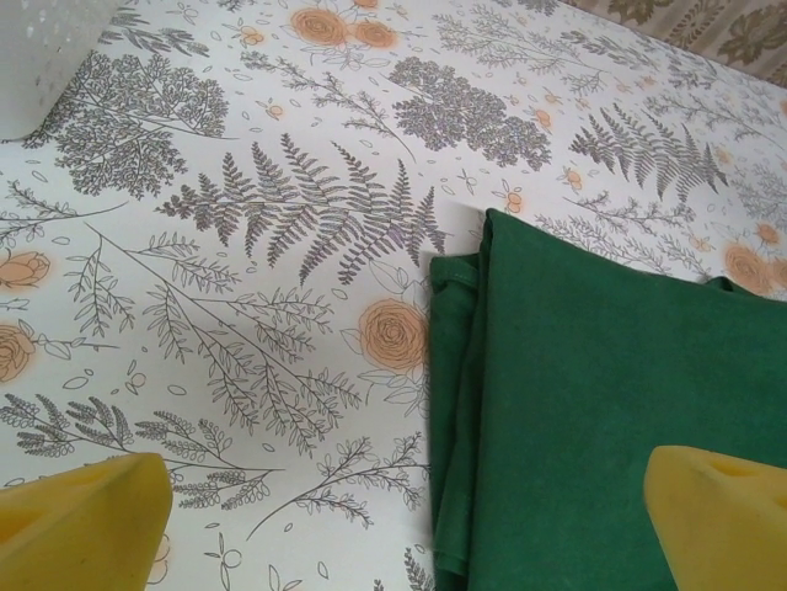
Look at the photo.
Operator: move needed by the fingertips to reach the white basket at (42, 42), gripper frame
A. 16.7 cm right, 8.1 cm up and 17.9 cm forward
B. 16.7 cm right, 8.1 cm down and 17.9 cm forward
C. 16.7 cm left, 8.1 cm up and 17.9 cm forward
D. 16.7 cm left, 8.1 cm down and 17.9 cm forward
Robot: C.
Operator: State the distance between the gripper fingertips and the green cloth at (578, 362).
A. 41.3 cm
B. 19.5 cm
Robot: B.
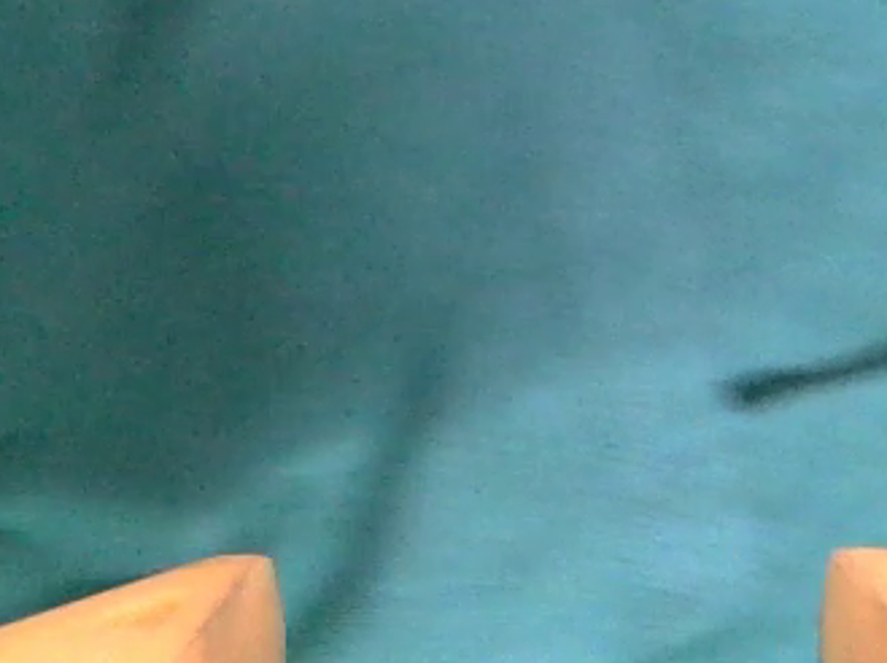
Operator: move needed by the fingertips to reach the green cloth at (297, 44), gripper frame
A. 4.0 cm right, 2.2 cm down and 9.6 cm forward
B. 4.0 cm right, 2.2 cm up and 9.6 cm forward
C. 4.0 cm left, 2.2 cm up and 9.6 cm forward
D. 4.0 cm left, 2.2 cm down and 9.6 cm forward
Robot: C.
